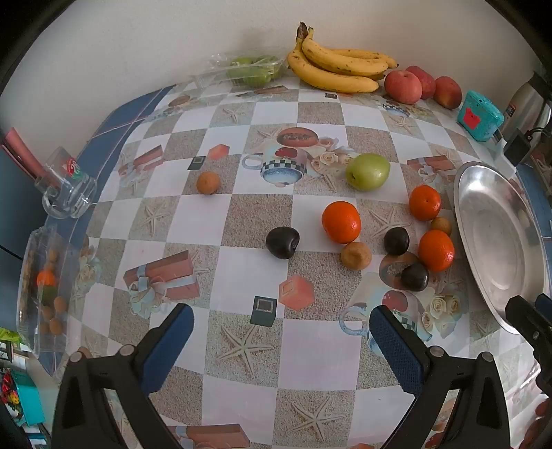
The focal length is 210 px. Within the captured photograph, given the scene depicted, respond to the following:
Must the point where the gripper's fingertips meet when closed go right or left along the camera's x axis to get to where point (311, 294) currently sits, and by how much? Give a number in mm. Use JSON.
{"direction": "right", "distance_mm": 27}

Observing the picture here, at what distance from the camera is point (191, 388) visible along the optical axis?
149mm

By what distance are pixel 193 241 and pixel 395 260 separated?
0.203 metres

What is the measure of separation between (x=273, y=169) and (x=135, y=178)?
0.698 feet

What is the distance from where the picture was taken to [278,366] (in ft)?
0.509

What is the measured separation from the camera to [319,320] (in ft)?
0.547

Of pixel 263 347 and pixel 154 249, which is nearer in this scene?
pixel 263 347

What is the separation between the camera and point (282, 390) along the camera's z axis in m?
0.147

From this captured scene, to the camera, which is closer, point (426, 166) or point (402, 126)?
point (426, 166)

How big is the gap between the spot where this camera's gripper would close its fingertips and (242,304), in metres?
0.060

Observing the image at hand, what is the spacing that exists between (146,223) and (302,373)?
0.234m

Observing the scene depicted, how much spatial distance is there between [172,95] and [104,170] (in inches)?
9.25

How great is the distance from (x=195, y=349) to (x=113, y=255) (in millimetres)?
164

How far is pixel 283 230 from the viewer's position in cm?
18.1

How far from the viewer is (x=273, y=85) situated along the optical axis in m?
0.322

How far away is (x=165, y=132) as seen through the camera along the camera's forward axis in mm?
283

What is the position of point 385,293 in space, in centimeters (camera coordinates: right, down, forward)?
(9.5, 4.5, 17.0)

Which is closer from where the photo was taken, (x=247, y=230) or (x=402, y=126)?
(x=247, y=230)

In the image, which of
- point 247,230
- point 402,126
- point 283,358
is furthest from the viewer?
point 402,126

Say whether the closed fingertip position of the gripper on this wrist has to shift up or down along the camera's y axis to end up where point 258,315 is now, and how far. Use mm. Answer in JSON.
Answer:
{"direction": "down", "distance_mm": 26}

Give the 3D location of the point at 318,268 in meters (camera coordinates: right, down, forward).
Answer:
(0.034, 0.022, 0.186)

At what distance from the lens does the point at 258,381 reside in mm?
151

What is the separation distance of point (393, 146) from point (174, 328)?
1.000ft

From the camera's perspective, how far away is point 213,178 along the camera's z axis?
0.703 feet

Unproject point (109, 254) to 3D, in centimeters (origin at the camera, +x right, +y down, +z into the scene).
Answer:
(-22.2, 1.5, 21.0)

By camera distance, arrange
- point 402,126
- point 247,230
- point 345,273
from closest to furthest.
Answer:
point 345,273, point 247,230, point 402,126

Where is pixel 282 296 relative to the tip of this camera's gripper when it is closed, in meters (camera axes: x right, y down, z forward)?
(0.002, 0.011, 0.047)
